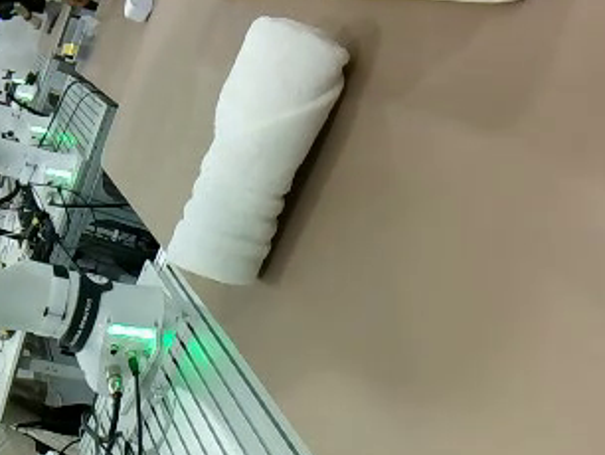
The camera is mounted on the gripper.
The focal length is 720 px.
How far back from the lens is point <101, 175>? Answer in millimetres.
2203
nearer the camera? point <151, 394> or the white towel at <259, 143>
white towel at <259, 143>
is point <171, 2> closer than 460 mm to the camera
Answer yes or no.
no
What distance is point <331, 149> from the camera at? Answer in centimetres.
56.6
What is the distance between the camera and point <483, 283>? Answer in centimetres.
38.5
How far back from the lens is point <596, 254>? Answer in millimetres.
327
